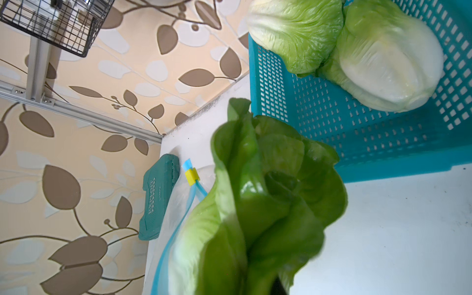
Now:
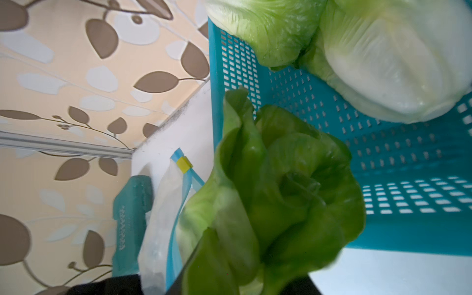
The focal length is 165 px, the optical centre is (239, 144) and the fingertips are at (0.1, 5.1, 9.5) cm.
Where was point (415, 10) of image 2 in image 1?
[401, 36]
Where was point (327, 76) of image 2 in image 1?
[341, 81]
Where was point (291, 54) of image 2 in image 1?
[314, 64]
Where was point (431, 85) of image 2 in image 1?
[412, 83]
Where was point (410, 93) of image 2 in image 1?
[398, 88]
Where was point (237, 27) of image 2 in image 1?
[273, 44]
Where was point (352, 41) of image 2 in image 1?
[359, 55]
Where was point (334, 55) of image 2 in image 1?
[346, 65]
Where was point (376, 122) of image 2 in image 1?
[378, 116]
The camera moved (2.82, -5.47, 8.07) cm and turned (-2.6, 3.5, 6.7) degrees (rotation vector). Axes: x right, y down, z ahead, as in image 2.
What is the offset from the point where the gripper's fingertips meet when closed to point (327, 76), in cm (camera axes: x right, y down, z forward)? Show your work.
Same point in image 1: (341, 81)
Lens distortion: small, but non-square pixels can throw off triangulation
Depth by eye ≈ 22.1 cm
Right of the camera ≈ 11.7 cm
Down from the camera ≈ -8.4 cm
Offset = (right, down, depth) − fingertips = (11.7, -8.4, 22.1) − (0.1, 5.1, 9.5) = (11.6, -13.5, 12.6) cm
Would closing now pinch that exact spot? no
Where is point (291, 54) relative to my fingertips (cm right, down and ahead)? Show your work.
Same point in image 1: (314, 64)
Lens distortion: small
Without the rotation = (314, 64) rotated by (2.6, -3.5, -6.7) degrees = (294, 49)
Parallax in y = 49 − 54 = -5 px, too small to triangulate
Depth by eye ≈ 23.1 cm
Right of the camera ≈ 7.2 cm
Down from the camera ≈ -11.7 cm
Offset = (right, down, depth) − fingertips = (7.2, -11.7, 23.1) − (0.1, 5.1, 9.5) = (7.1, -16.8, 13.6) cm
Would closing now pinch that exact spot? no
